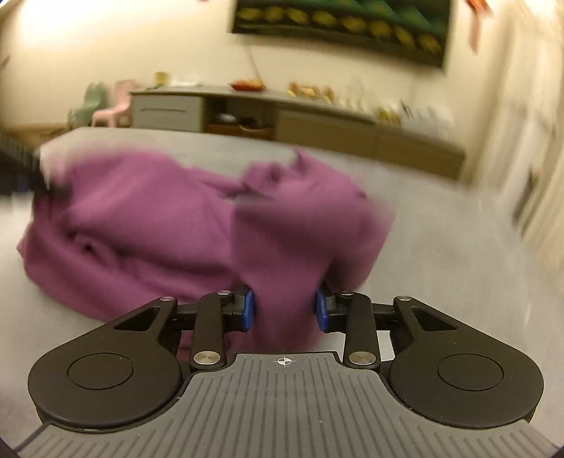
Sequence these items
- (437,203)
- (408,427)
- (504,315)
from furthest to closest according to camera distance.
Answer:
(437,203) > (504,315) > (408,427)

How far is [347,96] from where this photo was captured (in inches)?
56.55

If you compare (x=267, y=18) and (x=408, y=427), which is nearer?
(x=408, y=427)

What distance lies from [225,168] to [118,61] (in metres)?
2.158

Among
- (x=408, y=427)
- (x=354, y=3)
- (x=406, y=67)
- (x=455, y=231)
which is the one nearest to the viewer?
(x=408, y=427)

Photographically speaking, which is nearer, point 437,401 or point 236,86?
point 437,401

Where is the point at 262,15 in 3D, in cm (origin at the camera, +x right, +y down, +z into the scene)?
(-16.0, -130.4, 125.1)

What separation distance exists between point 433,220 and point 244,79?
1.645m

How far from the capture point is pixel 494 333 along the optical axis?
20.5 centimetres

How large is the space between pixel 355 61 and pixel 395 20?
1.316 ft

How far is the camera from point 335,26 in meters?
1.229

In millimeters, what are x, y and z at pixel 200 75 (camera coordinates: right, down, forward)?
(-640, -1078, 1612)

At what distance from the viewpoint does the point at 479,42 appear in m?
1.101

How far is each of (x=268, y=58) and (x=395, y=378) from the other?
6.035ft

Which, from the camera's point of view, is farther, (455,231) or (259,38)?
(259,38)

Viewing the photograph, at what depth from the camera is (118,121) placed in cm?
162.9

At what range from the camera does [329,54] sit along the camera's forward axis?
1.412 meters

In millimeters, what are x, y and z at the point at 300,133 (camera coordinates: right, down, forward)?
(67, -498, 1374)

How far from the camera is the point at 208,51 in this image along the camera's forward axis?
1.506 metres

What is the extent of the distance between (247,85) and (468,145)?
158.7 cm

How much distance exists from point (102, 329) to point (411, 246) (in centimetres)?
35.1

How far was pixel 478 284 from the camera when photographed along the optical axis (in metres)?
0.273

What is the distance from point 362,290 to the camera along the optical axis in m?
0.255
